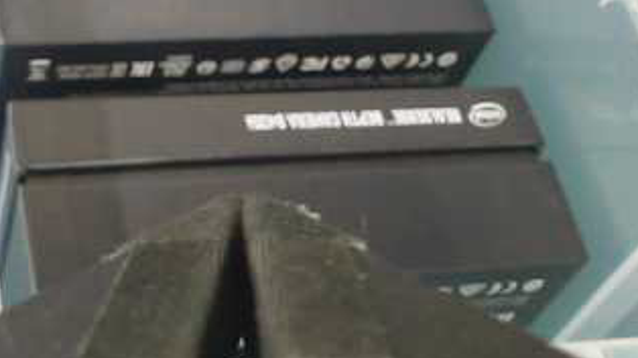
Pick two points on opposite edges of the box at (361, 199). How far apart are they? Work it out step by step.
Physical size ≈ 14.6 cm
Endpoints: (1, 186), (568, 208)
Apparent size = √((568 - 1)² + (208 - 186)²) = 567 px
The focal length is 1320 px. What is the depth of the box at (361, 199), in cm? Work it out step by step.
Distance from the camera = focal length × physical size / apparent size = 1320 × 14.6 / 567 = 34.0 cm
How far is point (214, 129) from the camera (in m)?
0.330
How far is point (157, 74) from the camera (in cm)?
35.4
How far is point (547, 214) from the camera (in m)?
0.343
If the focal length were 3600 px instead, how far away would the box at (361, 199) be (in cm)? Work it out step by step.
Distance from the camera = focal length × physical size / apparent size = 3600 × 14.6 / 567 = 92.7 cm
